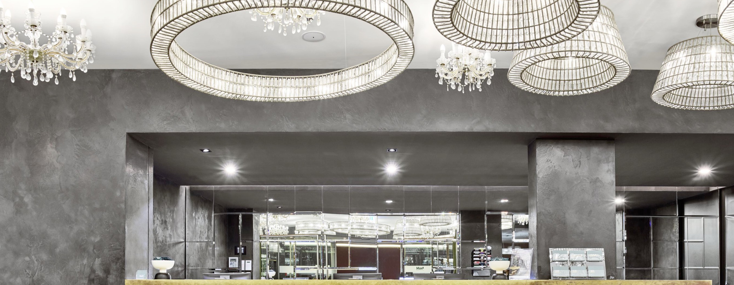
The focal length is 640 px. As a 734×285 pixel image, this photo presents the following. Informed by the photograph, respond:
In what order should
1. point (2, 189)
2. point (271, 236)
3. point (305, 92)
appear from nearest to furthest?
point (305, 92), point (2, 189), point (271, 236)

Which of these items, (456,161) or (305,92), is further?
(456,161)

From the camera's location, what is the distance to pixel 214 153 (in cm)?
809

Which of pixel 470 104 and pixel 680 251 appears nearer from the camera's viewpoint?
pixel 470 104

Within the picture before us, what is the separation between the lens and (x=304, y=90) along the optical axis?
16.1 feet

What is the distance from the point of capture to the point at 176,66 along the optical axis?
4.05 meters

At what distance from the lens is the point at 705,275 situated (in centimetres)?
1290

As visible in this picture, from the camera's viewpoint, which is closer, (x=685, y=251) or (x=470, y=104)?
(x=470, y=104)

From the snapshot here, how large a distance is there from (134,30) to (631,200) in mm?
10979

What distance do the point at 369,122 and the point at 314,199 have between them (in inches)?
254

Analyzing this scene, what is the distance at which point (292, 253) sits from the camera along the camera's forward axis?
12568mm

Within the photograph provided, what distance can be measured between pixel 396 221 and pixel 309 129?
660 cm

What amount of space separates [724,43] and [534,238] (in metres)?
2.97

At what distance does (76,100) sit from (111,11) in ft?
5.89

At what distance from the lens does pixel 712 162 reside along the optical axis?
871 centimetres

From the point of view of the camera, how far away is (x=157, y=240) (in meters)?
11.1

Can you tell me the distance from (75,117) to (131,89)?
62 centimetres

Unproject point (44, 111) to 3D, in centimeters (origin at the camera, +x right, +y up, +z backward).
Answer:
(-325, 32, -644)

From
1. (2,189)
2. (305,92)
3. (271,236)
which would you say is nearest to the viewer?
(305,92)

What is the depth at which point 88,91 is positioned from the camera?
21.3ft

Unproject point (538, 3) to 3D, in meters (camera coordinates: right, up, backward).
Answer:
(0.88, 0.71, -3.25)

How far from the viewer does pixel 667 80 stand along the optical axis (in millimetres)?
4617

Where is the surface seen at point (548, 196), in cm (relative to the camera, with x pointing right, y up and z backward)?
(190, -56, -663)
